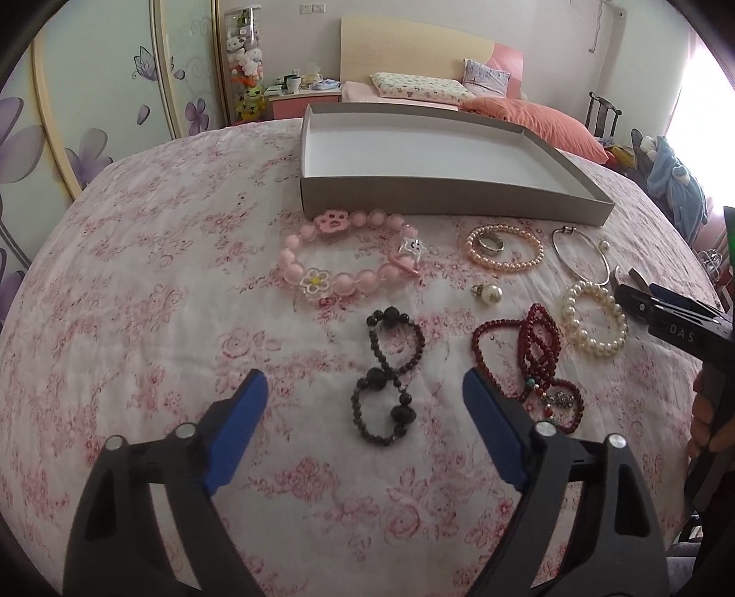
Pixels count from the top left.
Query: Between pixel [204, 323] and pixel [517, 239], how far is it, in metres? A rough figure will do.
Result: Approx. 0.23 m.
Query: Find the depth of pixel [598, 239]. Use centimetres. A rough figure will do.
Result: Approx. 22 cm.
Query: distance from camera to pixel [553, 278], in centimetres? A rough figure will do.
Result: Approx. 17 cm.
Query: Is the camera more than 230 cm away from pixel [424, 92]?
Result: Nope.
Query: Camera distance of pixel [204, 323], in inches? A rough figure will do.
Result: Approx. 5 in.
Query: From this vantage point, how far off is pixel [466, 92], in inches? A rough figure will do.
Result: Approx. 54 in.
